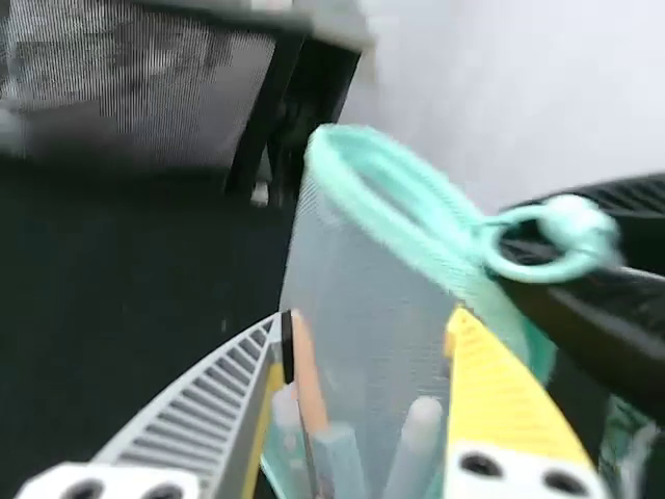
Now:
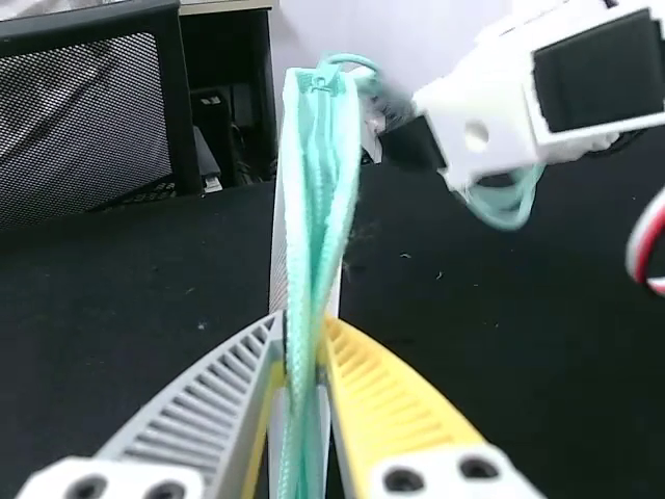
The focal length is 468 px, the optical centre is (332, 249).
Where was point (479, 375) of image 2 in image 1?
hidden
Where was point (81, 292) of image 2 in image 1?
[120, 249]
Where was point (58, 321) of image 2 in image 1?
[91, 268]
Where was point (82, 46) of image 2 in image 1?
[206, 30]
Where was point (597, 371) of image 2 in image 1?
out of view
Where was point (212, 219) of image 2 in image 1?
[257, 229]
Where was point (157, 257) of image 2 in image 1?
[197, 244]
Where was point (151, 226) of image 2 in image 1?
[201, 212]
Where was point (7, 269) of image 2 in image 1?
[60, 200]
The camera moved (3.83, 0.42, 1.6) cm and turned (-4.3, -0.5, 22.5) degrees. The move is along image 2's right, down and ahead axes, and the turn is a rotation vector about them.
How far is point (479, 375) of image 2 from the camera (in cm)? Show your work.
Match in image 1: hidden, so can't triangulate
Depth ~ 32.6 cm
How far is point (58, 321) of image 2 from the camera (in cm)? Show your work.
Match in image 1: (91, 268)
Lens distortion: small
With the camera's turn undone = (91, 268) rotated by (4.3, 0.5, -22.5) degrees = (116, 323)
Shift in x = 116 - 58 = 58 px
Pixels from centre = 116 - 332 = -216 px
Depth = (focal length * move right - pixels from centre * move ahead) / shift = (468 * 3.83 - (-216) * 1.6) / 58 = (1792.44 - (-345.6)) / 58 = 2138.04 / 58 = 36.9 cm
